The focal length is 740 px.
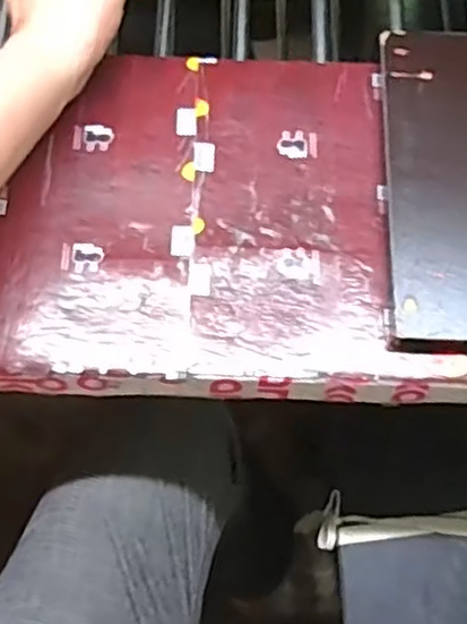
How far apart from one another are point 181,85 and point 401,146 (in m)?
0.165

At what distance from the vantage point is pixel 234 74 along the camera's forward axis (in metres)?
0.562

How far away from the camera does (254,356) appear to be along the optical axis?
0.476 meters

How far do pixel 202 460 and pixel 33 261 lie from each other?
0.803 feet

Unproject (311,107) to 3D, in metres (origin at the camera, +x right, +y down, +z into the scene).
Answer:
(0.056, -0.148, 0.553)

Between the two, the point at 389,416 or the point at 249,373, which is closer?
the point at 249,373

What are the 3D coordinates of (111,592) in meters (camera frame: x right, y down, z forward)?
(-0.092, 0.211, 0.536)

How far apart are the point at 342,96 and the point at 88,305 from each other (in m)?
0.243

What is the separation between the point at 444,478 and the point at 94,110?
0.466m

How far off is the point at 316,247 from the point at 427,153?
0.100 m

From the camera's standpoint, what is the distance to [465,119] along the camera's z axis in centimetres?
53.0

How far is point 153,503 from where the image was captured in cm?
57.0

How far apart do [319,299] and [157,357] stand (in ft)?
0.373

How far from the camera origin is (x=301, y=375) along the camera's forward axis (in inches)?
18.62

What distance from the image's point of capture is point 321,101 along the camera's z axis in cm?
55.5

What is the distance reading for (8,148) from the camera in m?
0.454

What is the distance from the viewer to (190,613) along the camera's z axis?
57.9 centimetres

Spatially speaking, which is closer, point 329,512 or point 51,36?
point 51,36

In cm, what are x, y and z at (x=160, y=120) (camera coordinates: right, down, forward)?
(-5.3, -13.6, 53.9)

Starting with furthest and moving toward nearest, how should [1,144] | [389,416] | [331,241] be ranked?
1. [389,416]
2. [331,241]
3. [1,144]

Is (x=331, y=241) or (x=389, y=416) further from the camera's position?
(x=389, y=416)

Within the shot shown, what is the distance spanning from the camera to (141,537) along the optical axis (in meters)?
0.561

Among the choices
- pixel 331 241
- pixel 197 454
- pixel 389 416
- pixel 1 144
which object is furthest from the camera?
pixel 389 416
